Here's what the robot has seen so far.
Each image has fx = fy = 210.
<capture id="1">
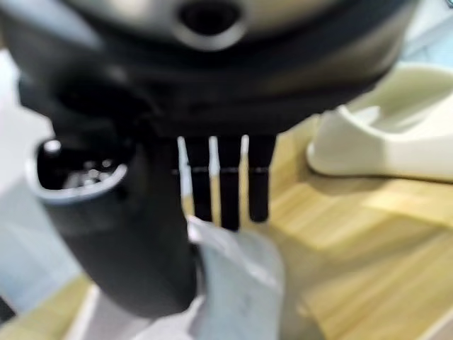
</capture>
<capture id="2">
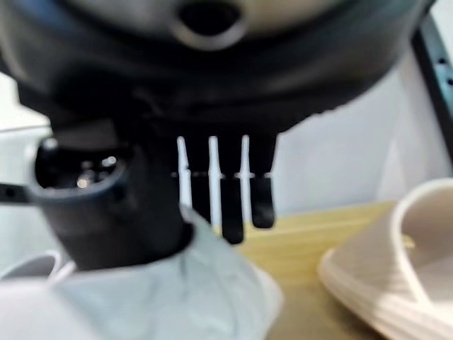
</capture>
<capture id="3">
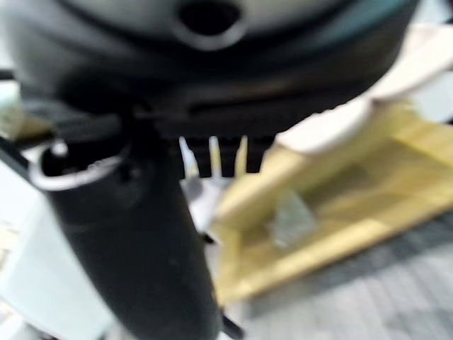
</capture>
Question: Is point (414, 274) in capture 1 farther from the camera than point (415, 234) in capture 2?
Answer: no

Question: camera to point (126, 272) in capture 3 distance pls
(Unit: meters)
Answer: 0.065

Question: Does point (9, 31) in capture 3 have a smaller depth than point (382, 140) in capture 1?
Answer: yes

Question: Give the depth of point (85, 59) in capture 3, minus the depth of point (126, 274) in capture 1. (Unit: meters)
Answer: -0.030

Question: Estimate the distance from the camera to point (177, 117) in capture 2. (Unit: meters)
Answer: 0.057

